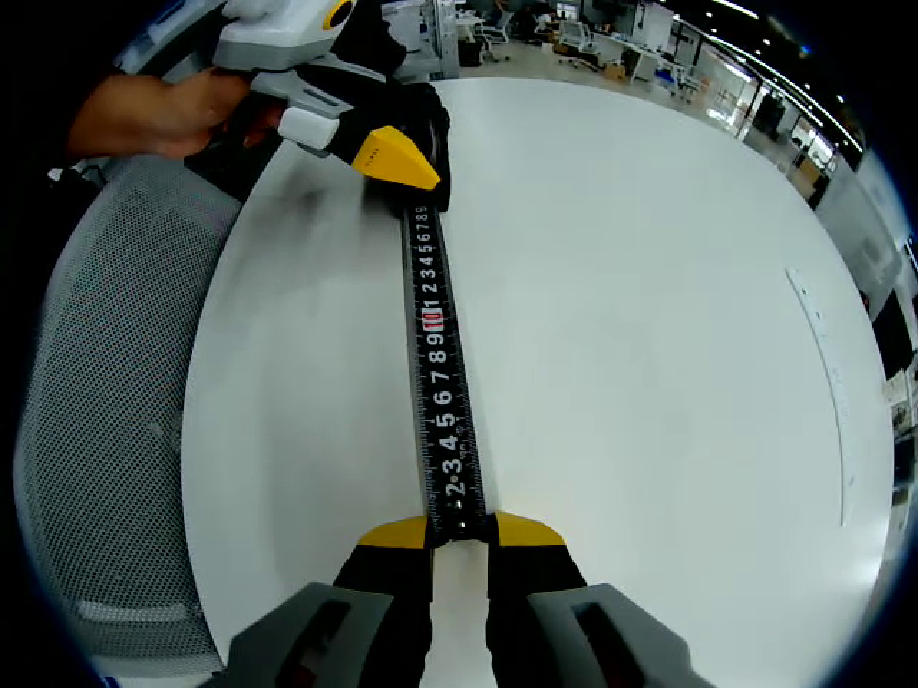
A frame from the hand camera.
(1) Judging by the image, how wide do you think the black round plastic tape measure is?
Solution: approx. 2.2 cm
